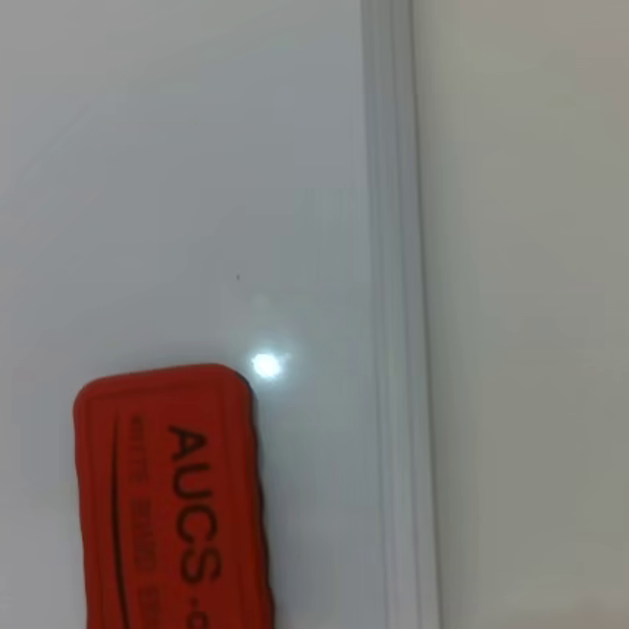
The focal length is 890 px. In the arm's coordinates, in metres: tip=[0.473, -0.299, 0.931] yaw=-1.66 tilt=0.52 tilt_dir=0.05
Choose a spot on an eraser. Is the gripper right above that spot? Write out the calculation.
Eraser: at (174, 537)
Where the gripper would land: (327, 507)
Error right in the picture ~ -0.047 m
Error up in the picture ~ -0.008 m
Picture right, in the arm's axes = (cos(yaw), sin(yaw)) = (cos(-1.66), sin(-1.66)) = (-0.089, -0.996)
Picture up, in the arm's axes = (-sin(yaw), cos(yaw)) = (0.996, -0.089)
Move = error right * picture right + error up * picture up = -0.047 * (-0.089, -0.996) + (-0.008) * (0.996, -0.089) = (-0.004, 0.048) m
New position = tip + move = (0.473, -0.299) + (-0.004, 0.048) = (0.469, -0.251) m
Distance to move = sqrt((-0.004)**2 + 0.048**2) = 0.048 m
Lined up (within 0.02 m)? 0.048 >= 0.02, so no
